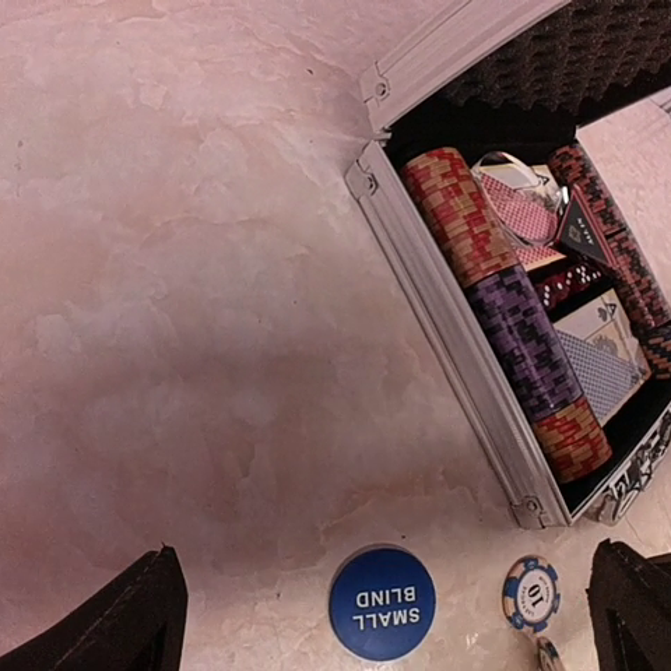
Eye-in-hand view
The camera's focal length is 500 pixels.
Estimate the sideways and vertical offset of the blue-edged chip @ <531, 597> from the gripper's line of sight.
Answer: To line the gripper up with the blue-edged chip @ <531, 597>, it should move 77 mm to the right and 129 mm down.
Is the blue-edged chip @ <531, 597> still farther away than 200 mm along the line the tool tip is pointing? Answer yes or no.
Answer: no
